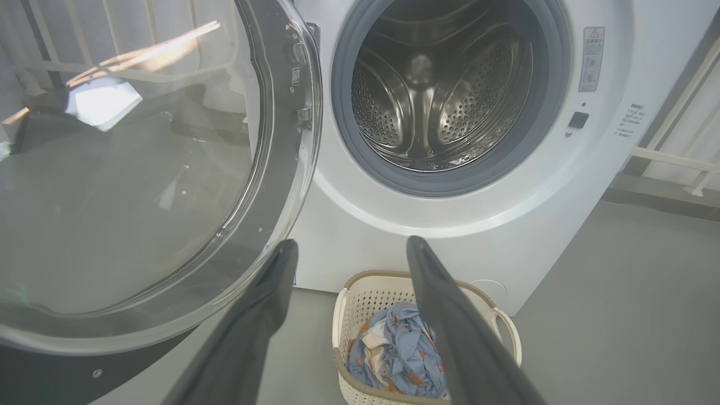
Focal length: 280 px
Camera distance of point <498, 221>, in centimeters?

Somewhere near 47 cm.

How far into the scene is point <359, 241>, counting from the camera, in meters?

About 0.51 m from the camera.

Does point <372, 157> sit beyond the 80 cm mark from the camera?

No.

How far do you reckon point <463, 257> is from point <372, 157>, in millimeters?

roughly 253 mm

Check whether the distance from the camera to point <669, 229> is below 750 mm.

No.

